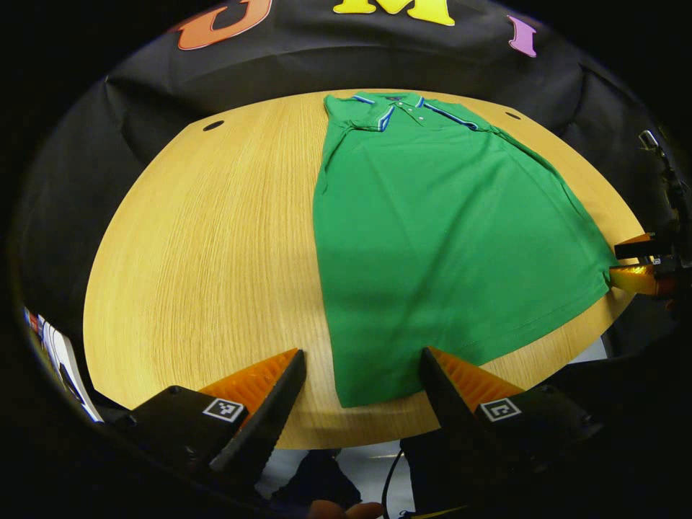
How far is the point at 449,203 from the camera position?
195 millimetres

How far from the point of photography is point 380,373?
0.128 m

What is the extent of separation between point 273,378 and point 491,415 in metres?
0.103

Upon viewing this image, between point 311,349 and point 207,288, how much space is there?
0.104m

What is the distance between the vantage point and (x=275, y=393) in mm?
88

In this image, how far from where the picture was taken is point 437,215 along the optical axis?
18.8cm

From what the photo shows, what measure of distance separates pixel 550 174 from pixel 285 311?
428 mm

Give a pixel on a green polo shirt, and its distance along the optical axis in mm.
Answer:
(441, 238), 175 mm

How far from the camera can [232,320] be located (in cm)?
15.2

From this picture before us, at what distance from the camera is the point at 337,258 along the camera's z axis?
172 mm

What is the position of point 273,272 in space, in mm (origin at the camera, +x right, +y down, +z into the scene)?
(-56, 11, 171)

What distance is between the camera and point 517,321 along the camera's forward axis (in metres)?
0.135

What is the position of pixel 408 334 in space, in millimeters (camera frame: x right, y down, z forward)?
(40, 56, 140)

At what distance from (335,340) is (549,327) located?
0.175 m

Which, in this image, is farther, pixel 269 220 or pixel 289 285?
pixel 269 220

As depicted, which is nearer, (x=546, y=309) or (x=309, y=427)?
(x=309, y=427)

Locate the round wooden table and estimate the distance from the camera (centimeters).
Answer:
(210, 252), 18.6 centimeters

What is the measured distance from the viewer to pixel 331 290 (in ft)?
0.521

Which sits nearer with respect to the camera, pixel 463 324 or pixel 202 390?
pixel 202 390
